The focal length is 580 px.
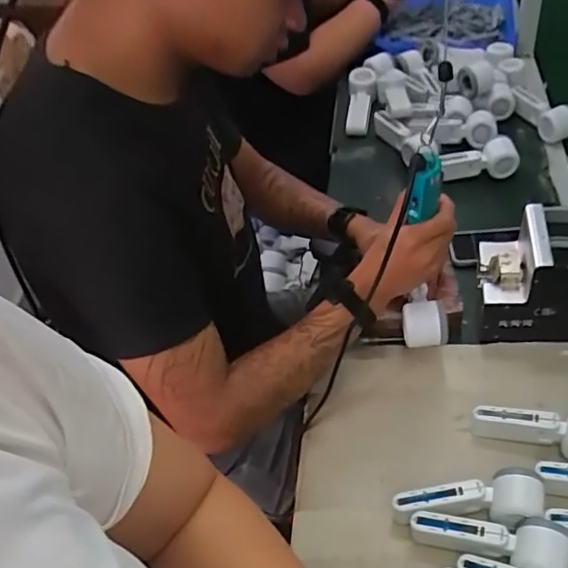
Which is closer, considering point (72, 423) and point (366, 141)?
point (72, 423)

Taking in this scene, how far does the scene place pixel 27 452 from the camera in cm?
24.5

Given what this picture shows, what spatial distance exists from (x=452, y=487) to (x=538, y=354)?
25.6 centimetres

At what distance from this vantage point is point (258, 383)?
0.649m

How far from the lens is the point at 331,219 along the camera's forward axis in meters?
0.875

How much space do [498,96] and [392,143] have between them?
0.230m

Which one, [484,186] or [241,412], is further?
[484,186]

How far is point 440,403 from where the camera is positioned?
718 millimetres

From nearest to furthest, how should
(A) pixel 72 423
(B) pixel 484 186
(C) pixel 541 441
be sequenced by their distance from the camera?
(A) pixel 72 423
(C) pixel 541 441
(B) pixel 484 186

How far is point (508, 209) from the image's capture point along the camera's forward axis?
0.924m

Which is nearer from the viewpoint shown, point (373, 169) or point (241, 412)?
point (241, 412)

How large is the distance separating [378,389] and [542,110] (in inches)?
25.35

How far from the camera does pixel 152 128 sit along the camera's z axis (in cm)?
65.2

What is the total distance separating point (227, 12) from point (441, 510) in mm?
519

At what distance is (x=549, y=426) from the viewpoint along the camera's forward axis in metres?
0.625

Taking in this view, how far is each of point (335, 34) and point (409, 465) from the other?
0.986 metres

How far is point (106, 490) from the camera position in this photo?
292 millimetres

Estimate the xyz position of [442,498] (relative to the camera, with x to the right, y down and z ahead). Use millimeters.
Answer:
(174, 234, 590)

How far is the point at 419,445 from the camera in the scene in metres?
0.681

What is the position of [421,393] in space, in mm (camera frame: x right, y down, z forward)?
(183, 144, 734)

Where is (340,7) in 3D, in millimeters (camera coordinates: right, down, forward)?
(137, -571, 1326)

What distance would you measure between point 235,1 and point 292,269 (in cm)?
91.4

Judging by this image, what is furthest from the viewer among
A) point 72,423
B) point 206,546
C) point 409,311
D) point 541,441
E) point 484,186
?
point 484,186
